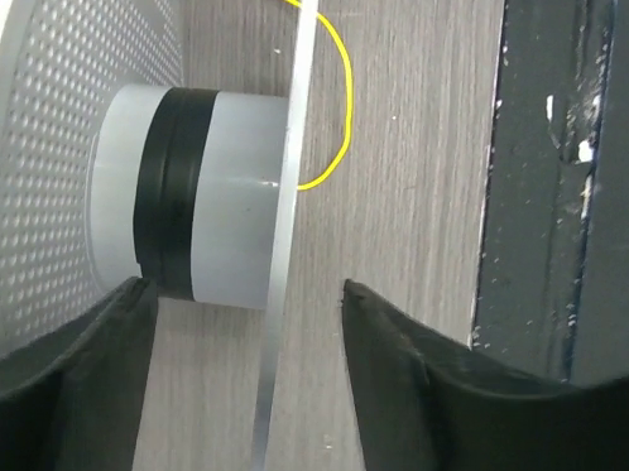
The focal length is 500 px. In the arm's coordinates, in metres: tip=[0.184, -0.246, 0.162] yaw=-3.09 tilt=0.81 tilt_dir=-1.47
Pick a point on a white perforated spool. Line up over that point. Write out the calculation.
White perforated spool: at (85, 18)
Going straight down, the gripper lands at: (249, 284)
Error right in the picture ≈ -0.044 m
Error up in the picture ≈ 0.077 m
Picture right, in the arm's axes = (cos(yaw), sin(yaw)) = (cos(-3.09), sin(-3.09)) = (-0.999, -0.052)
Picture up, in the arm's axes = (-sin(yaw), cos(yaw)) = (0.052, -0.999)
Move = error right * picture right + error up * picture up = -0.044 * (-0.999, -0.052) + 0.077 * (0.052, -0.999) = (0.048, -0.075) m
Goal = tip + move = (0.184, -0.246) + (0.048, -0.075) = (0.232, -0.321) m
Distance to move = sqrt(0.048^2 + (-0.075)^2) = 0.089 m
Already lined up (within 0.02 m)? 0.089 >= 0.02, so no
